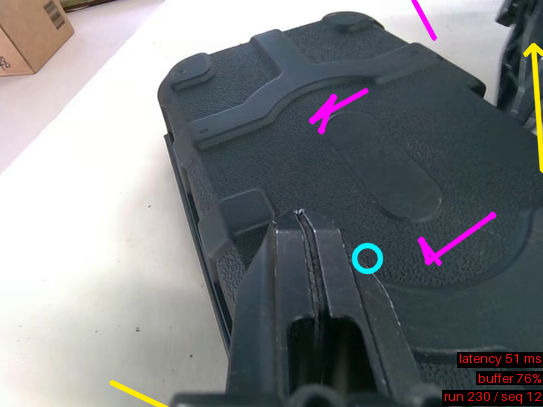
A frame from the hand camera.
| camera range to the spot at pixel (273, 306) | 2.4 inches. |
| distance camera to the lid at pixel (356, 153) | 5.0 inches. |
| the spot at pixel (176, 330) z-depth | 5.8 inches. |
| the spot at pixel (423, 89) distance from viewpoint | 5.8 inches. |
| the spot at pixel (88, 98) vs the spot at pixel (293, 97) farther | The spot at pixel (88, 98). |
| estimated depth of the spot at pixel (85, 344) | 5.9 inches. |
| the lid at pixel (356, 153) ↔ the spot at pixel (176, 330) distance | 4.3 inches. |
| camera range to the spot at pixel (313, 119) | 5.5 inches. |
